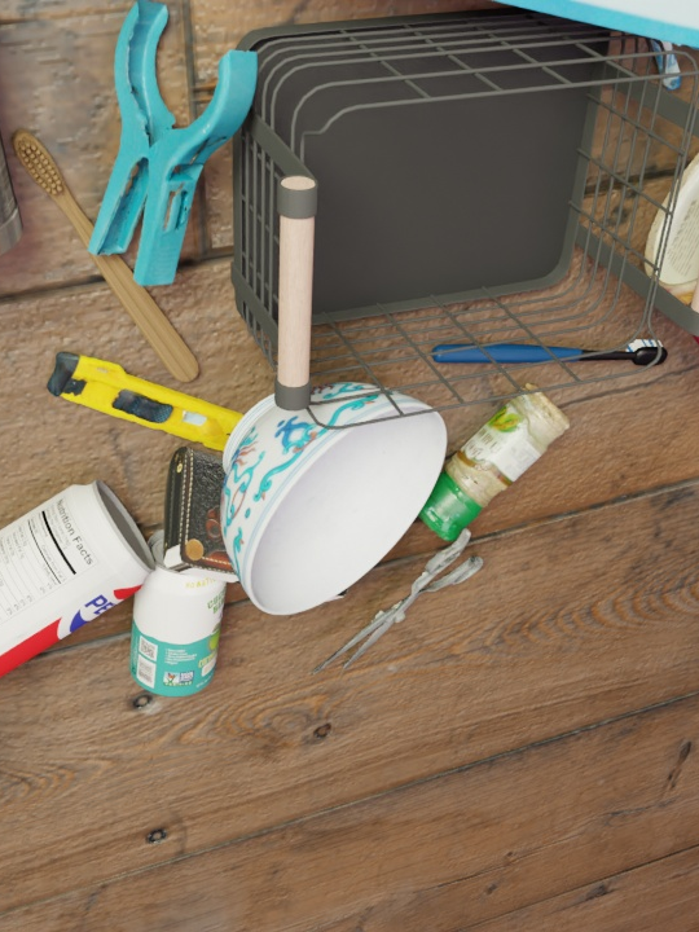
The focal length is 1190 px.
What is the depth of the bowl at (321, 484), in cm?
66.3
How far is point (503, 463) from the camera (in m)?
0.74
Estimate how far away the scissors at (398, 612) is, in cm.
79.8
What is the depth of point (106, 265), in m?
0.60
